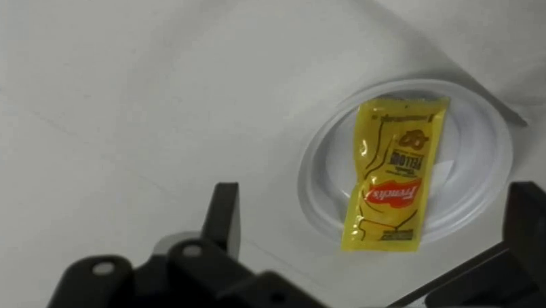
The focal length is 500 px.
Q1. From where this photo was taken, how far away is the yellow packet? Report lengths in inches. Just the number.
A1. 8.3

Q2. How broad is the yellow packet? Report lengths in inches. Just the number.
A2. 1.3

